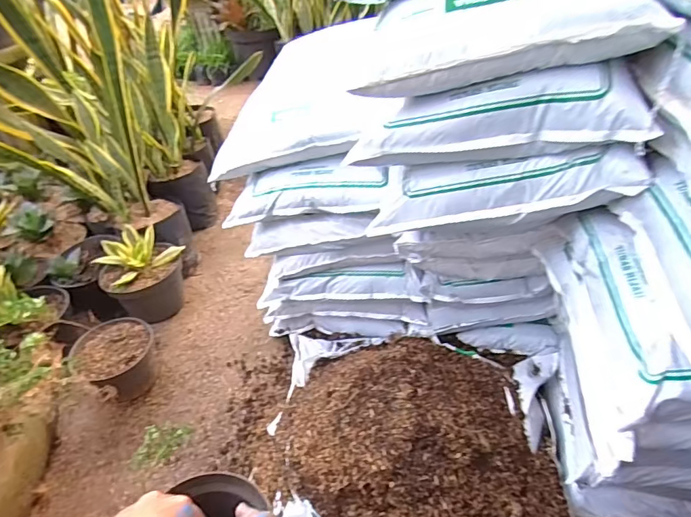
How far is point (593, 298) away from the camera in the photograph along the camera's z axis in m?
0.536

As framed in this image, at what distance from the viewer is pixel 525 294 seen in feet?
2.731

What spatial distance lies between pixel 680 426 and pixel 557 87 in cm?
37.4

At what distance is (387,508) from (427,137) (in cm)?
48.2

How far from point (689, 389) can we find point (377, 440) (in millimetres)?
363

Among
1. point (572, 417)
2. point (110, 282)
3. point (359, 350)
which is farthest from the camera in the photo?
point (110, 282)

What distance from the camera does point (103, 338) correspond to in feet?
2.928

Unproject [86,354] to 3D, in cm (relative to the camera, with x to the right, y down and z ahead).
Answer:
(-48.8, 18.2, 86.2)

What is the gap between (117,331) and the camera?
906 millimetres

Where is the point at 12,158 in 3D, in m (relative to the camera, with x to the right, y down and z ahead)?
(-0.657, -0.198, 0.903)

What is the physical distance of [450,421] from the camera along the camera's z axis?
0.633 meters

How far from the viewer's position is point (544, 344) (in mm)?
907

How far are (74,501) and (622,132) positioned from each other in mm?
957

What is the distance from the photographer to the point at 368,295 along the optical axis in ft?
2.929

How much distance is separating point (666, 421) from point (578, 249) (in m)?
0.214

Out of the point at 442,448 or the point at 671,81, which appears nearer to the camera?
the point at 671,81

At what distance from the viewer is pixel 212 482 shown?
46.9 cm

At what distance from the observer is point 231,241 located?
1.301m

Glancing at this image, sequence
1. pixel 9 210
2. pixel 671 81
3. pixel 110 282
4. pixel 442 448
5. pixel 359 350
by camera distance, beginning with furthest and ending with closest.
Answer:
pixel 9 210 → pixel 110 282 → pixel 359 350 → pixel 442 448 → pixel 671 81

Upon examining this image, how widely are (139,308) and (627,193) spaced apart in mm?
959

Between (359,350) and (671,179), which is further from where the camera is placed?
(359,350)

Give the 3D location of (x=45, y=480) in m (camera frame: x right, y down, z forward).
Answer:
(-0.516, 0.381, 0.786)

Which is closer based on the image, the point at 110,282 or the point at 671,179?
the point at 671,179
